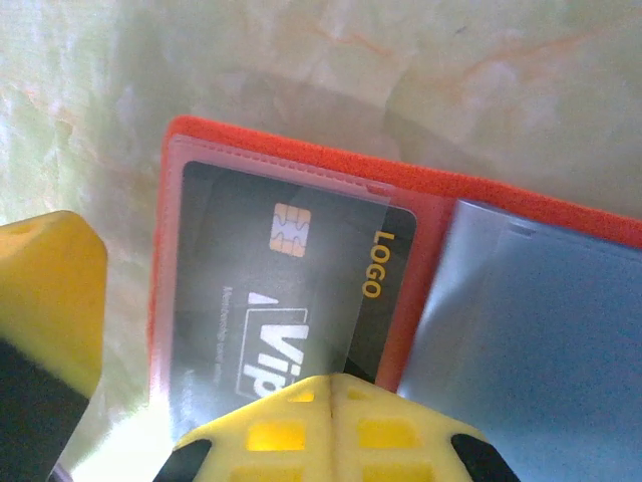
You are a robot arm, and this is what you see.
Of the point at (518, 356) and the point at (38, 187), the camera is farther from the point at (38, 187).
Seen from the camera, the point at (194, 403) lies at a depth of 0.108 m.
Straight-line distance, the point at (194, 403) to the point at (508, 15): 0.119 m.
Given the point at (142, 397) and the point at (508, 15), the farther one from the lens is the point at (142, 397).
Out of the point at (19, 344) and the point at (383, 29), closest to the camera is the point at (19, 344).
